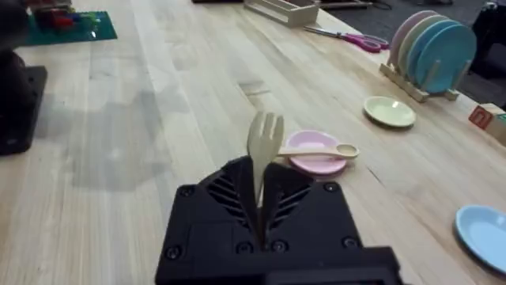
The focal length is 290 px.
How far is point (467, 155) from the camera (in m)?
0.404
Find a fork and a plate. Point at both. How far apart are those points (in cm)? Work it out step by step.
Fork: pixel (264, 143), depth ≈ 19.5 cm
Plate: pixel (387, 110), depth ≈ 46.9 cm
Offset across the image ≈ 21.4 cm
Depth offset = 46.9 − 19.5 = 27.4 cm
Total distance = √(offset across the image² + depth offset²) = √(21.4² + 27.4²) = 34.8 cm
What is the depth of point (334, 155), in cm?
35.4
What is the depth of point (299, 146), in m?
0.379
